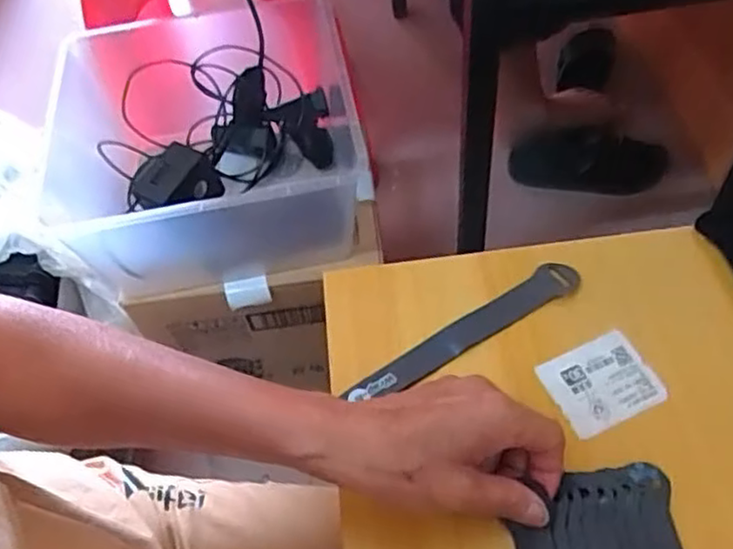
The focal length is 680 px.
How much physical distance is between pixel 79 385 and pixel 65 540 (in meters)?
0.081

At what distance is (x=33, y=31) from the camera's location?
5.938 feet

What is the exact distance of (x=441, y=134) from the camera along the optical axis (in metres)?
1.222

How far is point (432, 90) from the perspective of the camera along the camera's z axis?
1231mm

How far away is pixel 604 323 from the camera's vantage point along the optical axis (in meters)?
0.406

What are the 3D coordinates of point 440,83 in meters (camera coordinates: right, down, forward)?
(0.138, -0.353, 1.245)

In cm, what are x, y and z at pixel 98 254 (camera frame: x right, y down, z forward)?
(-25.1, -1.9, 64.1)

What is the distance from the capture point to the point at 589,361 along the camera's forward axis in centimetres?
39.3

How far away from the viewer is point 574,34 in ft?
3.512

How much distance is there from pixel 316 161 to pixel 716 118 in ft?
2.500

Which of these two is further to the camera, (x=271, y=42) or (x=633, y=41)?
(x=633, y=41)

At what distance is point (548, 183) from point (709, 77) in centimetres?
31.0

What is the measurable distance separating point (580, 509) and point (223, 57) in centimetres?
63.5

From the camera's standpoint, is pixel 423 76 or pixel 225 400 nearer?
pixel 225 400

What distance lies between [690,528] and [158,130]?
0.725 meters

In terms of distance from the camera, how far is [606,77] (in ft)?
3.694

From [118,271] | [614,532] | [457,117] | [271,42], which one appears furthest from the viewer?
[457,117]

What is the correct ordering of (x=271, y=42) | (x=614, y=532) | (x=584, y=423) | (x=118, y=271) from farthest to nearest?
(x=271, y=42) > (x=118, y=271) > (x=584, y=423) > (x=614, y=532)

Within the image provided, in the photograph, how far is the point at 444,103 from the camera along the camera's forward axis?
1.221m

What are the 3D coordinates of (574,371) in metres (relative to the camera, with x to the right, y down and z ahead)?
(0.120, 0.056, 0.389)

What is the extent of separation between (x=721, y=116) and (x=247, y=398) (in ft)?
3.681

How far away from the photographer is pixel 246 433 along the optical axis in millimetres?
309

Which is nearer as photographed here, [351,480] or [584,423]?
[351,480]
